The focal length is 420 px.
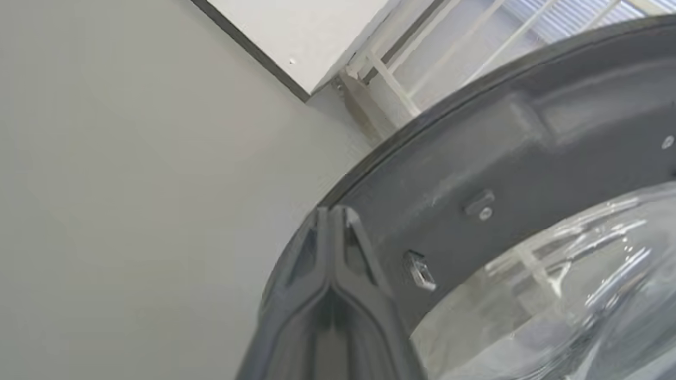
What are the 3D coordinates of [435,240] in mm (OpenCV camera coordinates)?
(43, 23, 191)

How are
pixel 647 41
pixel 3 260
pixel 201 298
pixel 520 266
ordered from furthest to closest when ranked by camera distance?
pixel 201 298 → pixel 3 260 → pixel 520 266 → pixel 647 41

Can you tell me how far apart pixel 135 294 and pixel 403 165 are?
556 mm

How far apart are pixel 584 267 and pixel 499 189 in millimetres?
84

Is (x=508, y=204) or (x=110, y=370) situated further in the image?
(x=110, y=370)

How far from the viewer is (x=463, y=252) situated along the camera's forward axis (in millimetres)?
201

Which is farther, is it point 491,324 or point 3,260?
point 3,260

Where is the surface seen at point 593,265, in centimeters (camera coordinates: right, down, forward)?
(13.6, 4.0, 22.7)

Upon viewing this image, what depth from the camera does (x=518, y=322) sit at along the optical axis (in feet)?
0.755

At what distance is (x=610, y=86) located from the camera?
18.3 cm

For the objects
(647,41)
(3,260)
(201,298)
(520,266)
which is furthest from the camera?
(201,298)

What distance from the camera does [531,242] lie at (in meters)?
0.214

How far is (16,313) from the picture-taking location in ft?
1.637

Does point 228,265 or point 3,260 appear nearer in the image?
point 3,260

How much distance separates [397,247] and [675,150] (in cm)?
14.9

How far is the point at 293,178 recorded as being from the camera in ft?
3.495

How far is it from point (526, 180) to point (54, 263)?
23.73 inches

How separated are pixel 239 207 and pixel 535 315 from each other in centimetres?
72.1

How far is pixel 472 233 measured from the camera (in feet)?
0.640

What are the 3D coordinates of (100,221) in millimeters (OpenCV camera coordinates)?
(-365, 49, 653)

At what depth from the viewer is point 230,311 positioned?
0.703m

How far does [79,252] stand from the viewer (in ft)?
1.965

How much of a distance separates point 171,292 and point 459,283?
549 mm
